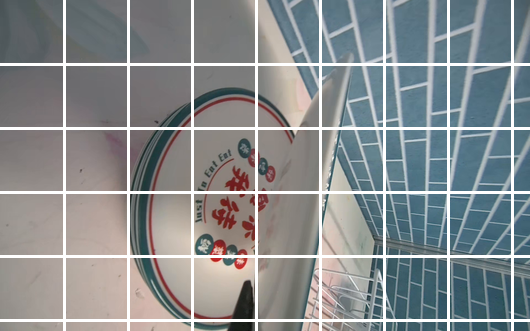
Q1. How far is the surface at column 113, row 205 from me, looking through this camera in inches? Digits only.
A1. 5.5

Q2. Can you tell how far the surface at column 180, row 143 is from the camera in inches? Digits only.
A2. 5.0

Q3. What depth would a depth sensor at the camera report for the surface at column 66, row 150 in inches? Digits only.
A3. 4.7

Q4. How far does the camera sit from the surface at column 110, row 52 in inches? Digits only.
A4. 5.3

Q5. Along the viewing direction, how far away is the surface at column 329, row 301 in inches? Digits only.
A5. 17.8

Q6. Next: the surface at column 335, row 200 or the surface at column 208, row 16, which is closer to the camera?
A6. surface at column 208, row 16

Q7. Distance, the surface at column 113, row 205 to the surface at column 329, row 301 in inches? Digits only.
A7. 19.4

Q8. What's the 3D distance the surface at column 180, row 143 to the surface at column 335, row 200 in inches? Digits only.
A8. 17.0

